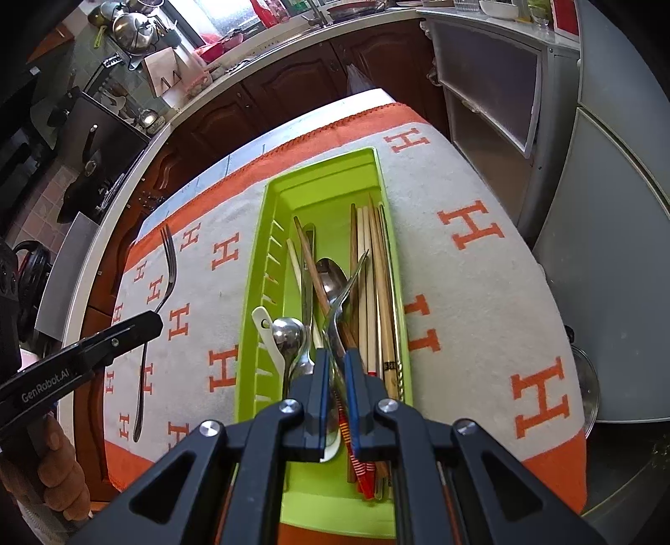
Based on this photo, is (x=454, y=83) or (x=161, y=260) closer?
(x=161, y=260)

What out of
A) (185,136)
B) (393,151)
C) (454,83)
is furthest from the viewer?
(185,136)

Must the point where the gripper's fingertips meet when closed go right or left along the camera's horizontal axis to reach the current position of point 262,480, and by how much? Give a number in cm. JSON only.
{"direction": "left", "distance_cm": 1.9}

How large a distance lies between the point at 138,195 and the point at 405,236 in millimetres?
831

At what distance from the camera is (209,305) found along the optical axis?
274 millimetres

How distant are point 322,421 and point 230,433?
31 mm

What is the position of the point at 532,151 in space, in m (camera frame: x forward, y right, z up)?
(0.411, 0.471, 0.330)

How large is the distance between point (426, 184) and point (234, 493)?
267 millimetres

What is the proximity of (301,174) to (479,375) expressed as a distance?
0.240 metres

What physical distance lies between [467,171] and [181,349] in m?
0.384

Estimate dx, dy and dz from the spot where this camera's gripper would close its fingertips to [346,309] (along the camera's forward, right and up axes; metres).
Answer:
(0.064, 0.007, 0.021)

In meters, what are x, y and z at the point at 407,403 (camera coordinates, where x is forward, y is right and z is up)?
(0.117, 0.036, -0.058)

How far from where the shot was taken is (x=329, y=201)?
26.3 cm

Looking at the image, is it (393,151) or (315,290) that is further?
(393,151)

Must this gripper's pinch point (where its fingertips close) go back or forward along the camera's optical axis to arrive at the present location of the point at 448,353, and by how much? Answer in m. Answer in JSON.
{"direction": "forward", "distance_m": 0.033}

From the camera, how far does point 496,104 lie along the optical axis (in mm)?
459

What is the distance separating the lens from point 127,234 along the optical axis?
21.69 inches

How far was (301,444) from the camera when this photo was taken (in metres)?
0.066

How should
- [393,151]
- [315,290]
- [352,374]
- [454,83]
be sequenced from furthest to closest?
[454,83] → [393,151] → [315,290] → [352,374]

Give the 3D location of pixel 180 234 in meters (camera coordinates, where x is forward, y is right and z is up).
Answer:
(0.381, -0.272, 0.094)

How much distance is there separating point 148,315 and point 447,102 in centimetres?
118.8

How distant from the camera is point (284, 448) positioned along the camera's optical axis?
6.5 cm

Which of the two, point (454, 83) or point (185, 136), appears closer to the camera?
point (454, 83)

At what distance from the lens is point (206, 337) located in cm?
25.6

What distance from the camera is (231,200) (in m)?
0.353

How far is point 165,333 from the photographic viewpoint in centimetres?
29.1

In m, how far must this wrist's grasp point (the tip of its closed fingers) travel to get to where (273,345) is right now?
0.071
